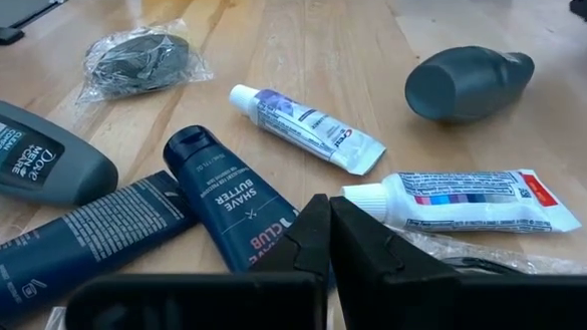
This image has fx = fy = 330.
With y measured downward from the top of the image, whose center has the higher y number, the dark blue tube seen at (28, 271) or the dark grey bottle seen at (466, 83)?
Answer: The dark blue tube.
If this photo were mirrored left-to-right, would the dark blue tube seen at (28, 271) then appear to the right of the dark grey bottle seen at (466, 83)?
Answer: Yes.
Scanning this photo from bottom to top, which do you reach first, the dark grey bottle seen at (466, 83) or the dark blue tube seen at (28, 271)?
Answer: The dark blue tube.
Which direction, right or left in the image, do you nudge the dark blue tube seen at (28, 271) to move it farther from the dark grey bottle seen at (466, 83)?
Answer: Left.
